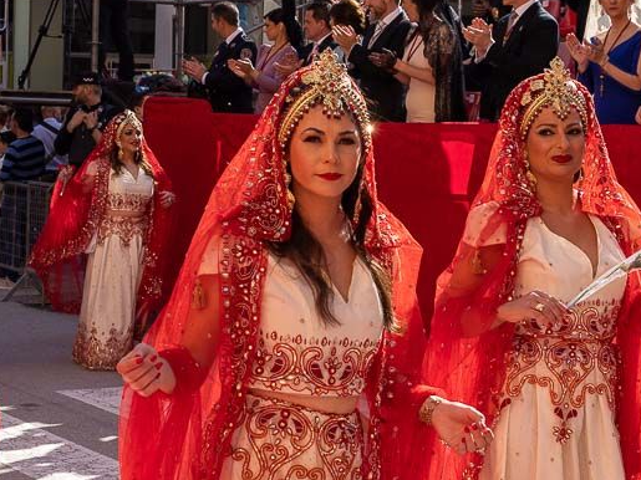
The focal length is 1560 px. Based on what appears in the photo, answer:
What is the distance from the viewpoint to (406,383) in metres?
4.34

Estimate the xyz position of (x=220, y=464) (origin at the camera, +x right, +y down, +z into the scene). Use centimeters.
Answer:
(-26, 59, 412)

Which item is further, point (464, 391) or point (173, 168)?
point (173, 168)

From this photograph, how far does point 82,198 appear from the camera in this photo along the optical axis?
11.9 m

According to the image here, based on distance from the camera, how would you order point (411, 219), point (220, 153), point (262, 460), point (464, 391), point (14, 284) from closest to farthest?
point (262, 460), point (464, 391), point (411, 219), point (220, 153), point (14, 284)

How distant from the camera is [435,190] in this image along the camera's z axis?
32.0 ft

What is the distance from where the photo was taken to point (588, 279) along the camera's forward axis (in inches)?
187

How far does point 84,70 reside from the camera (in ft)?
58.7

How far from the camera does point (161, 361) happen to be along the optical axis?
4052 millimetres

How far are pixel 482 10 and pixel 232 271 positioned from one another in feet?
28.6

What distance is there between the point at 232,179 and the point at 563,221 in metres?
1.14

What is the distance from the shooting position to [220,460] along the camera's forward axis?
4112 millimetres

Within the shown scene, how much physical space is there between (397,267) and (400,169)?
18.6ft

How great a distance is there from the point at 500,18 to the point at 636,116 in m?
3.56

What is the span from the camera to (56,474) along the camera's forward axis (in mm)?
7606

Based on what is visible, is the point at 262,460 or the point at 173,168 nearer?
the point at 262,460

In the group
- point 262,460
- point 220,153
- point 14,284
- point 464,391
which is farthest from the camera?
point 14,284

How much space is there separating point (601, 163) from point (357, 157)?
3.51 ft

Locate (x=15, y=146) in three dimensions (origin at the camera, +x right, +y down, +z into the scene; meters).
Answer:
(-3.08, -0.95, 15.63)

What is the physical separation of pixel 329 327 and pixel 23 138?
12.2 metres

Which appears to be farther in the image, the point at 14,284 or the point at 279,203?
the point at 14,284

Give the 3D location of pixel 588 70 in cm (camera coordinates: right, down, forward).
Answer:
(157, -100, 914)

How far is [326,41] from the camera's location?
1070 centimetres
